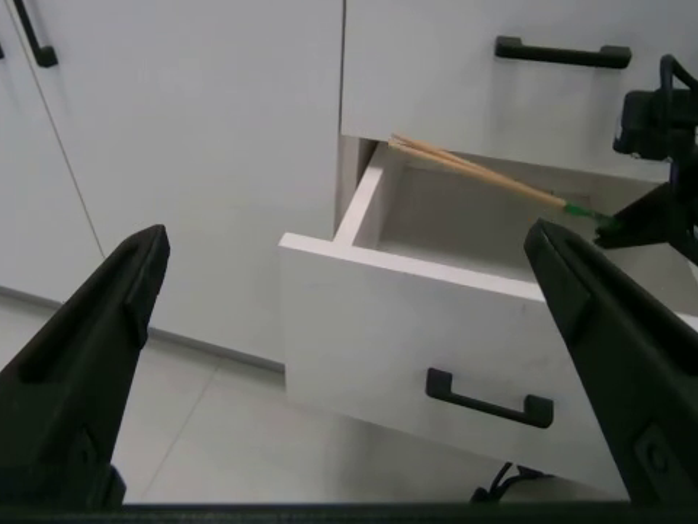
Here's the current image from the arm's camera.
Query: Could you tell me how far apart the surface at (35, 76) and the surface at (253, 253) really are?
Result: Roughly 34.0 centimetres.
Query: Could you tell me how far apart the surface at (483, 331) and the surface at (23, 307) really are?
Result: Roughly 95.6 centimetres.
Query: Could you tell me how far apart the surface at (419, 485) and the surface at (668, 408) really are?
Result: Roughly 73.5 centimetres.
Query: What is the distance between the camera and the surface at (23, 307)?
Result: I'd estimate 93.5 centimetres.
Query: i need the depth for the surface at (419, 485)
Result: Close to 74.1 centimetres.
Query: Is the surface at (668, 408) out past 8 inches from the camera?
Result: No.
